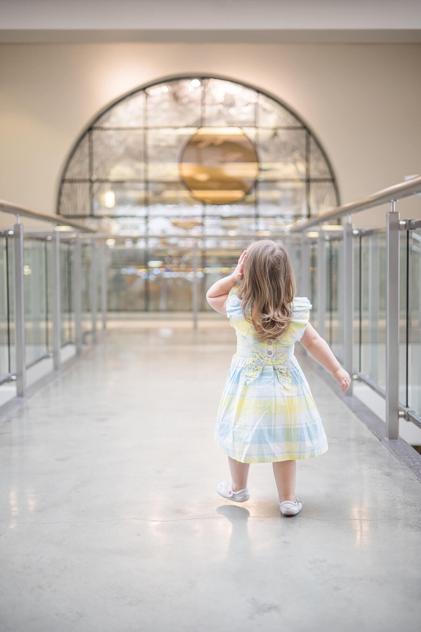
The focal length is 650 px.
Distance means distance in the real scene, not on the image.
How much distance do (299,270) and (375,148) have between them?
5.82 metres

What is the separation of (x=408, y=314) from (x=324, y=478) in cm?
87

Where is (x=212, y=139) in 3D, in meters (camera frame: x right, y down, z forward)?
(0.04, -3.21, 11.80)

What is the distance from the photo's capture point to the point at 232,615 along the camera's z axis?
1424 mm

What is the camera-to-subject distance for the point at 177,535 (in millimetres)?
1878

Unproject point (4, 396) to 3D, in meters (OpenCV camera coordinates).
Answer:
(-1.61, 0.63, 5.10)

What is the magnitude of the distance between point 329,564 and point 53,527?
82cm

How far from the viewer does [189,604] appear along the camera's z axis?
1.47 m

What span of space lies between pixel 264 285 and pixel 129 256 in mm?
6858

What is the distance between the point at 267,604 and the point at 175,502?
0.73 meters

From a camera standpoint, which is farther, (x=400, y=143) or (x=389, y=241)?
(x=400, y=143)

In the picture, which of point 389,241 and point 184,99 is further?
point 184,99

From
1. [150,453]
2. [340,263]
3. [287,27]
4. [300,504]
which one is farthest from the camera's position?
[287,27]

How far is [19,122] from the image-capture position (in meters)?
11.5

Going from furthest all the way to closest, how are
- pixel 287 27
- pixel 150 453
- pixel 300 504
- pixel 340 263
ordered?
1. pixel 287 27
2. pixel 340 263
3. pixel 150 453
4. pixel 300 504

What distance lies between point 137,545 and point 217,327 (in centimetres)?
645

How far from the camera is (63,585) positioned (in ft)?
5.15

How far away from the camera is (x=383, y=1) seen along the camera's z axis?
9.91m

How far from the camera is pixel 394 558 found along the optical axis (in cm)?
170

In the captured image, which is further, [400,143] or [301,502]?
[400,143]

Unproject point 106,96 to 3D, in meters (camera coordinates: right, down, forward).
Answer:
(-1.85, -3.87, 11.48)

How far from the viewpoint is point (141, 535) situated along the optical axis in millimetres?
1878

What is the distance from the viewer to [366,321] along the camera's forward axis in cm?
390
